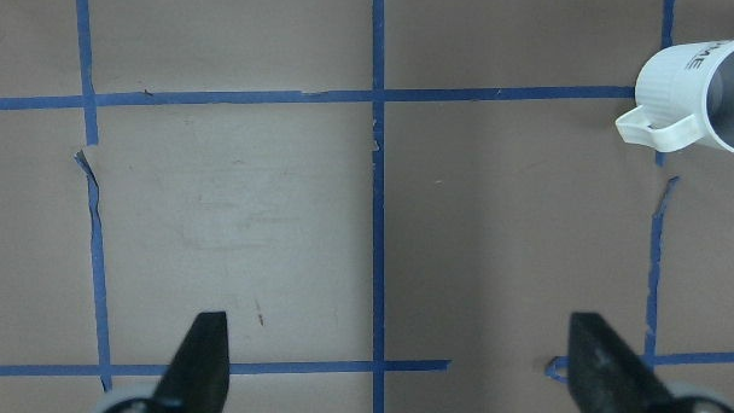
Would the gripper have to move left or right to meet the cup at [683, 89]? right
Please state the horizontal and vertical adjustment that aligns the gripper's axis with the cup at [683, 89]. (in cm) right by 22.1 centimetres and up by 5.6 centimetres
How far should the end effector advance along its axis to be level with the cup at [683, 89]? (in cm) 24.4 centimetres
